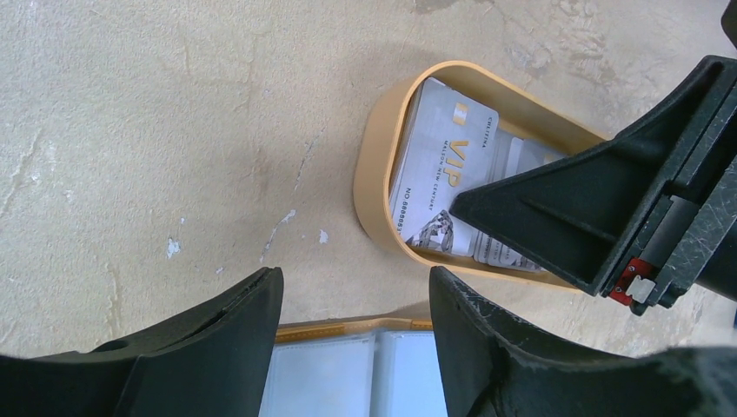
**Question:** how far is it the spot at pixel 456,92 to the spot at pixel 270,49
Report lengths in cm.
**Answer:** 9.8 cm

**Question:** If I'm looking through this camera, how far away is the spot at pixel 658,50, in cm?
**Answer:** 33.6 cm

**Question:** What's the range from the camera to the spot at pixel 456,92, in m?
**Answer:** 0.202 m

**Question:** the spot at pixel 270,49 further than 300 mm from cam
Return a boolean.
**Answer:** false

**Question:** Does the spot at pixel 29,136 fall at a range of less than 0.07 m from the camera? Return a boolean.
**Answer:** false

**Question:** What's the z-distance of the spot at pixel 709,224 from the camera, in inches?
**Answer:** 5.1 in

